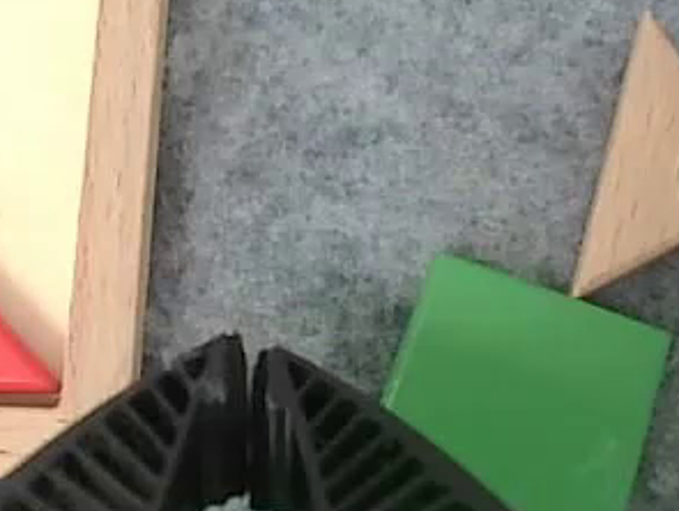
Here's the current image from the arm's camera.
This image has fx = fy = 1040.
Q: How far does pixel [286, 58] lie from the point of view of this shot? Report lengths in inches. A rough figure will do.
A: 7
Q: i need the depth for pixel [351, 240]
Report lengths in inches. A rough figure will do.
A: 6
Q: how far is pixel [351, 240] from pixel [24, 261] in real life
Report lengths in inches. A rough figure will do.
A: 2
Q: Distance of pixel [3, 219] from the lens? Report lengths in inches. A rough figure will do.
A: 6
Q: What's the depth of pixel [40, 219] in this frame? Report lengths in inches. A rough figure will do.
A: 6
